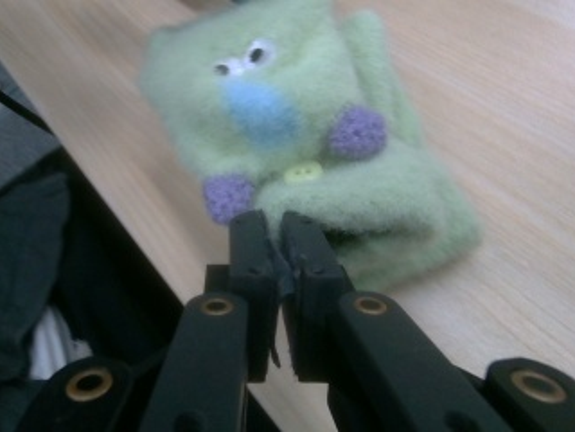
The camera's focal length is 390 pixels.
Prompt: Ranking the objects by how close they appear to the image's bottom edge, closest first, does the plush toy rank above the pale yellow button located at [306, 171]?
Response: no

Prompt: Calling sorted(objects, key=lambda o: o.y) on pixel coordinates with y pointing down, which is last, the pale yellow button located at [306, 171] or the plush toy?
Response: the pale yellow button

